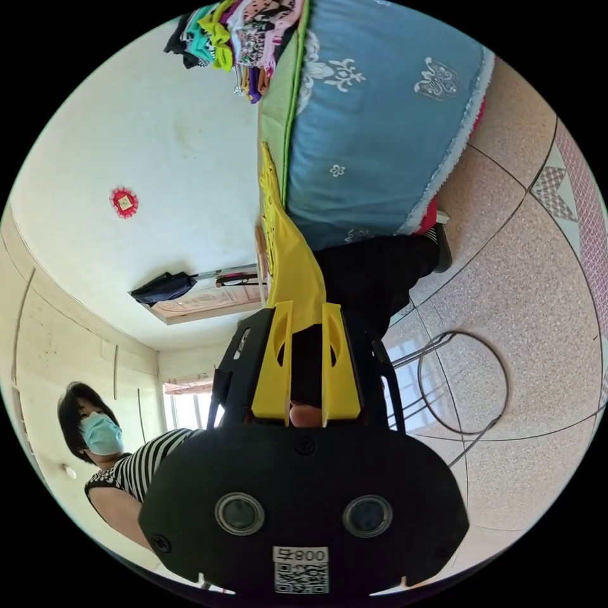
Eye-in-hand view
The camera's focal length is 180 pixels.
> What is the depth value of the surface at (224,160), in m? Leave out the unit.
1.055
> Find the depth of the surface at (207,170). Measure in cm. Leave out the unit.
107.2
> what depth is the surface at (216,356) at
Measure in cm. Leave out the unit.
391.8
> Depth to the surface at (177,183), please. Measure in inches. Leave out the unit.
41.6
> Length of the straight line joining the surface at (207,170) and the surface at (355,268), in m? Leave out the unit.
1.571
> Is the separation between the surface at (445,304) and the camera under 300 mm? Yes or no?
no
